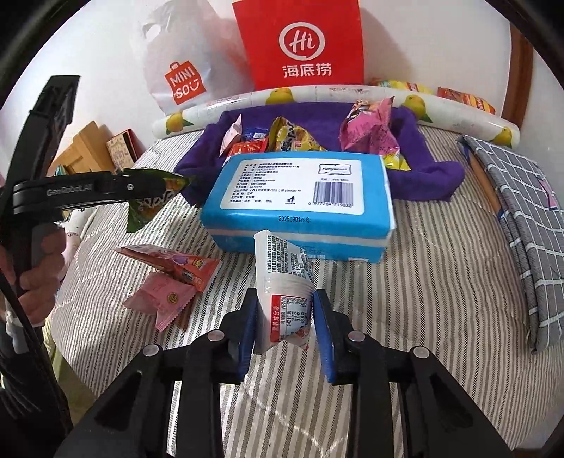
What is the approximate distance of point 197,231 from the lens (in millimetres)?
241

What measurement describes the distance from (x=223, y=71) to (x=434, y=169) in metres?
0.42

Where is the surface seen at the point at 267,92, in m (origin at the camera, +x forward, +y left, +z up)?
(0.334, 0.035, 0.273)

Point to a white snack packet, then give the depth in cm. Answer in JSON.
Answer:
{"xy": [286, 285], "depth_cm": 11.2}

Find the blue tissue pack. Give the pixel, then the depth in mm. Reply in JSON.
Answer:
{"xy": [300, 197], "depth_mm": 161}

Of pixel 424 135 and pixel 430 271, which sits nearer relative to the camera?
pixel 430 271

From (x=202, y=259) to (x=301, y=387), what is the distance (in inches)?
5.76

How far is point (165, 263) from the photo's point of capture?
7.30 inches

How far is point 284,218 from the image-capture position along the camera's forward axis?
0.519 feet

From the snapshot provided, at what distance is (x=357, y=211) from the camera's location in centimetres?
14.7

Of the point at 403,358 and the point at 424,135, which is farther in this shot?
the point at 424,135

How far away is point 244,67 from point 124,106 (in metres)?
0.53

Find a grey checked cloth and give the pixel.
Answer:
[522,218]

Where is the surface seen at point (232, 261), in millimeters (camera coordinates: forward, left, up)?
(210, 53, -22)

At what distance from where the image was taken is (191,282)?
18.8 centimetres

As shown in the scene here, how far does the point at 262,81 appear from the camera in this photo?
35.9cm

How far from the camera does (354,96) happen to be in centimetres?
30.7

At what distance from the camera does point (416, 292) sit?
0.16 m

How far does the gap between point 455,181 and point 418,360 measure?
214 mm

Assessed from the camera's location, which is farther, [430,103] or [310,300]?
[430,103]
